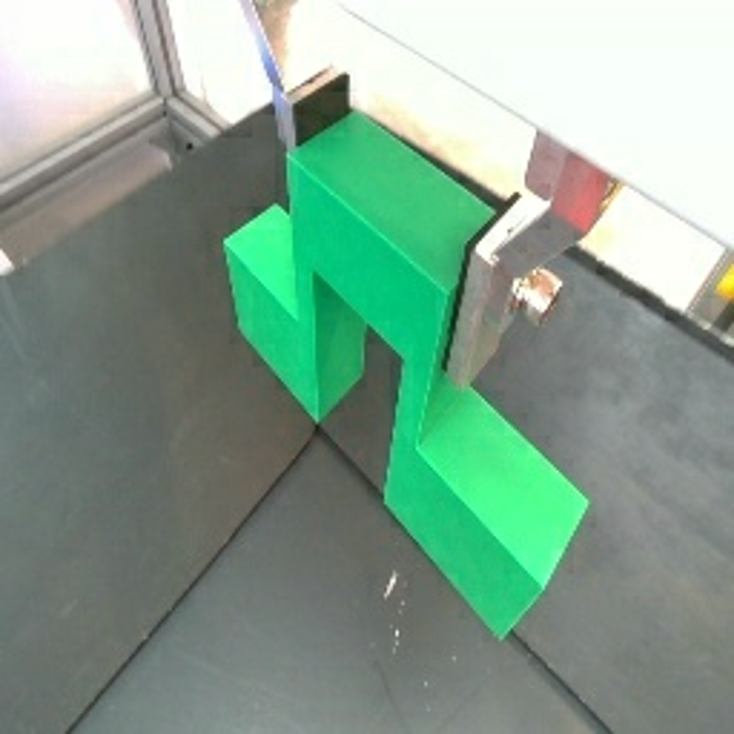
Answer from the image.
checking depth order, the spot at pixel (x=414, y=460) or the spot at pixel (x=319, y=78) nearer the camera? -> the spot at pixel (x=319, y=78)
Tell me the distance between the spot at pixel (x=586, y=291) and the spot at pixel (x=176, y=116). Round it. Say it as you would aloud. -> twenty-six inches
camera distance: the spot at pixel (x=457, y=526) less than the spot at pixel (x=104, y=47)? -> yes
Which one is deeper in the image, the spot at pixel (x=554, y=583) or the spot at pixel (x=176, y=116)? -> the spot at pixel (x=176, y=116)
Along the viewing direction, how far away is the spot at pixel (x=586, y=291)? Round it. Say it as you would aloud. -> twelve inches
